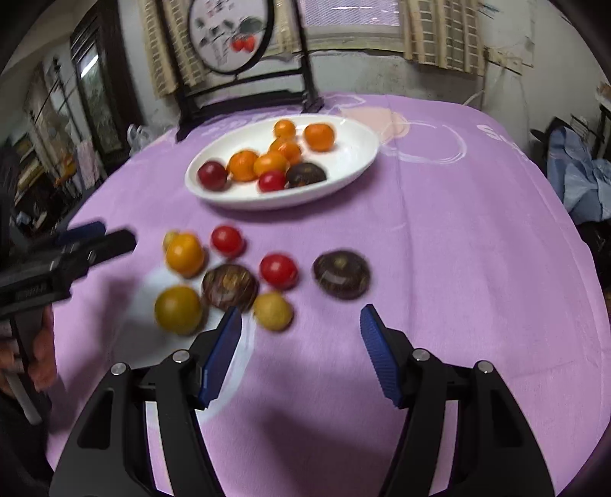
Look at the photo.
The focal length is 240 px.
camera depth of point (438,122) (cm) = 33.5
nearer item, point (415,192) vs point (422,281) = point (422,281)
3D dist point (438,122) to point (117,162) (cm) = 191.5
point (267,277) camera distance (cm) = 16.8
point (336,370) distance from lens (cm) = 13.3
